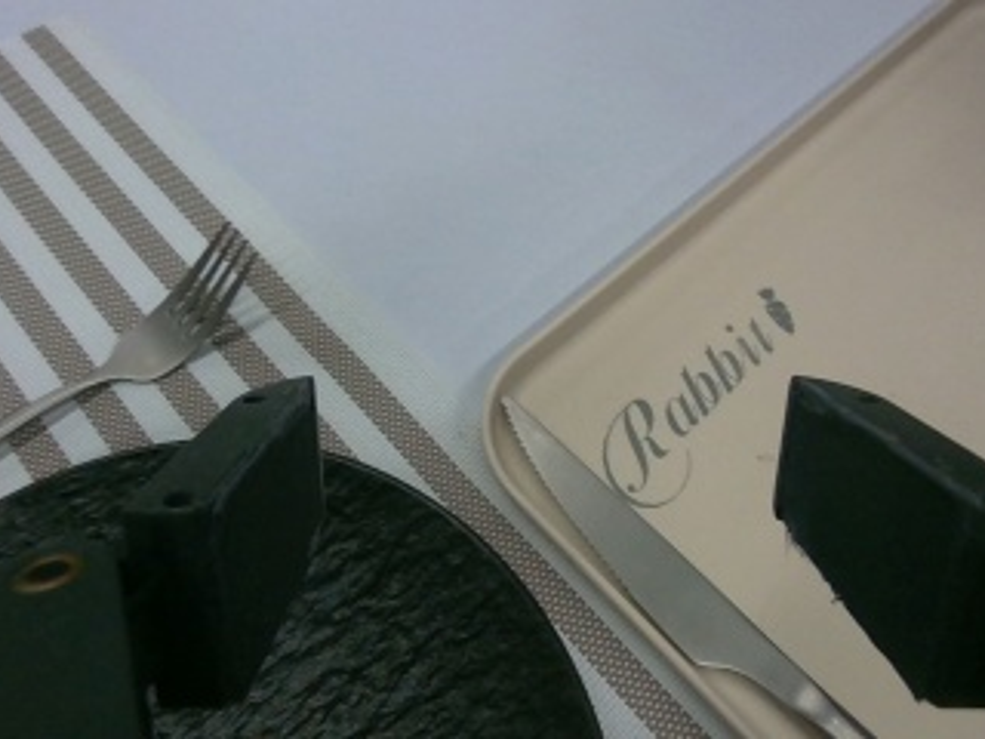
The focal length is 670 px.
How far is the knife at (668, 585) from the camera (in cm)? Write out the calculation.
Physical span ~ 2.0 cm
Edges: (644, 611), (689, 564)
Span in pixels = sqrt((689 - 644)**2 + (611 - 564)**2) = 65 px
Distance = focal length * physical span / span in pixels = 670 * 2.0 / 65 = 20.6 cm
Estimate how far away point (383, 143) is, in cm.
28.1
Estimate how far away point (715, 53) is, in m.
0.320
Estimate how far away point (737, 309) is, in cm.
24.9
